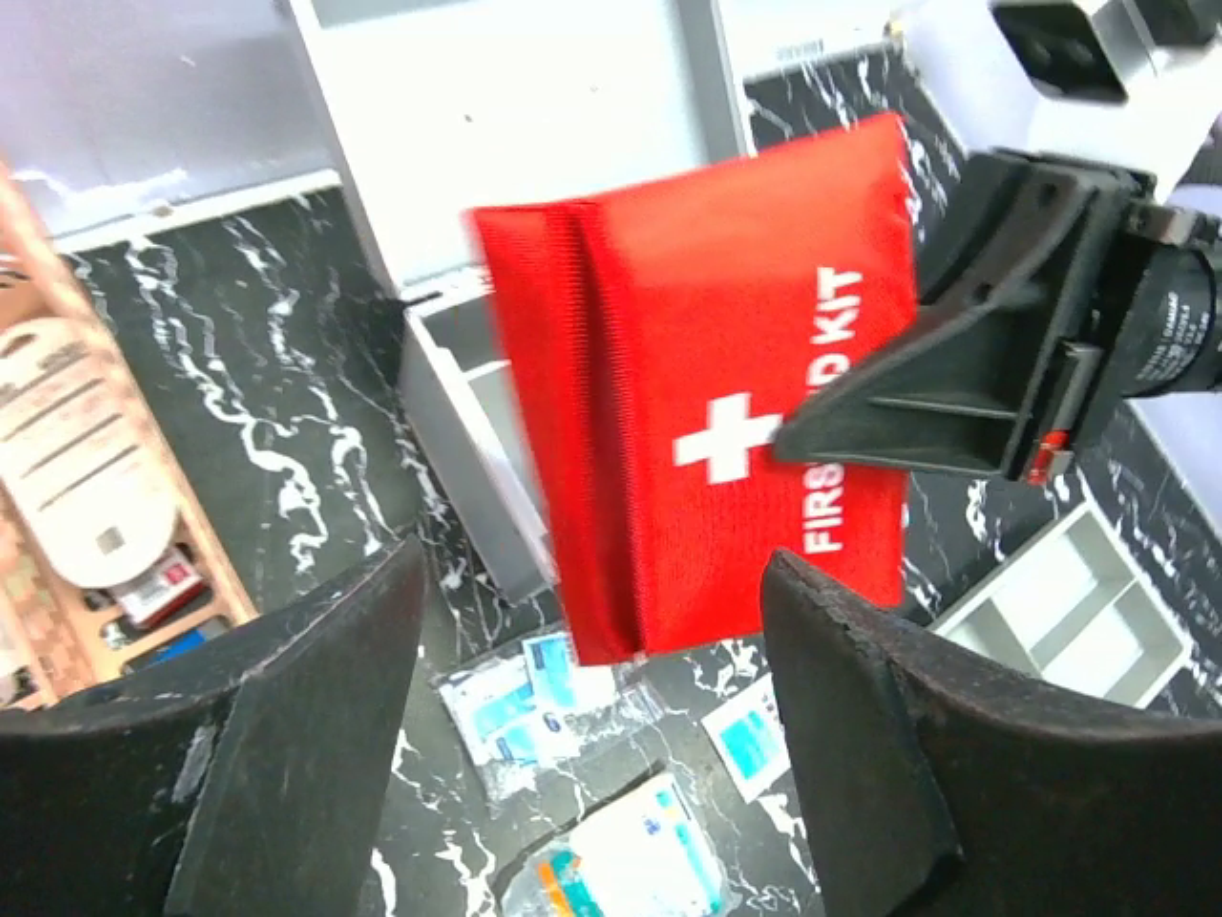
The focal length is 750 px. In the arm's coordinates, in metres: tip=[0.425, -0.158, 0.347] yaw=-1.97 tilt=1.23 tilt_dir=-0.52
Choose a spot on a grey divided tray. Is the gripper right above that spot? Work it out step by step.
Grey divided tray: at (455, 386)
Spot straight below the gripper: (414, 672)
Gap right in the image ≈ -0.003 m
Gap up in the image ≈ 0.135 m
Image right, in the arm's axes = (cos(yaw), sin(yaw)) = (cos(-1.97), sin(-1.97)) = (-0.389, -0.921)
Image up, in the arm's axes = (-sin(yaw), cos(yaw)) = (0.921, -0.389)
Move = gap right × image right + gap up × image up = -0.003 × (-0.389, -0.921) + 0.135 × (0.921, -0.389) = (0.126, -0.050) m
Goal = tip + move = (0.425, -0.158) + (0.126, -0.050) = (0.551, -0.208) m
Distance to move = √(0.126² + (-0.050)²) = 0.136 m
Lined up (within 0.02 m)? 0.136 ≥ 0.02, so no
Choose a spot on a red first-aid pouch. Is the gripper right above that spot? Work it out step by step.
Red first-aid pouch: at (676, 310)
Spot straight below the gripper: (414, 672)
Gap right in the image ≈ 0.039 m
Gap up in the image ≈ 0.085 m
Image right, in the arm's axes = (cos(yaw), sin(yaw)) = (cos(-1.97), sin(-1.97)) = (-0.389, -0.921)
Image up, in the arm's axes = (-sin(yaw), cos(yaw)) = (0.921, -0.389)
Move = gap right × image right + gap up × image up = 0.039 × (-0.389, -0.921) + 0.085 × (0.921, -0.389) = (0.063, -0.069) m
Goal = tip + move = (0.425, -0.158) + (0.063, -0.069) = (0.488, -0.227) m
Distance to move = √(0.063² + (-0.069)²) = 0.093 m
Lined up (within 0.02 m)? 0.093 ≥ 0.02, so no
